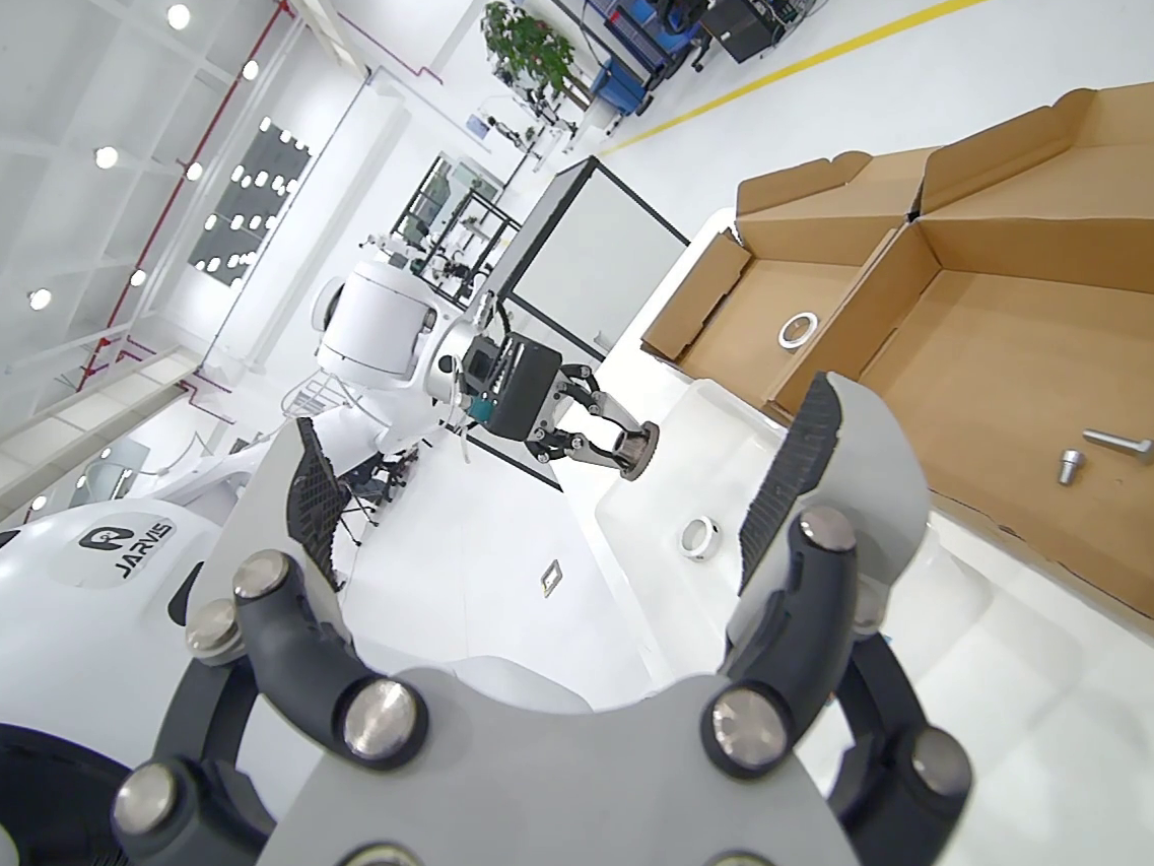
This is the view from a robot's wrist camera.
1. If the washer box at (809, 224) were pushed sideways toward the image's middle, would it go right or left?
Left
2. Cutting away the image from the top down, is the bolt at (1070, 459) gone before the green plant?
No
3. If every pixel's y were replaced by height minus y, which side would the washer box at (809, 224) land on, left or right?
Right
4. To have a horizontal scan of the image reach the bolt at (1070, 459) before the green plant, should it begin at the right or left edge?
Right
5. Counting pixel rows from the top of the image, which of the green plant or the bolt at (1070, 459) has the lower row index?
The green plant
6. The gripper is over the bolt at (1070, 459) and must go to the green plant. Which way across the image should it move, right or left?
Left
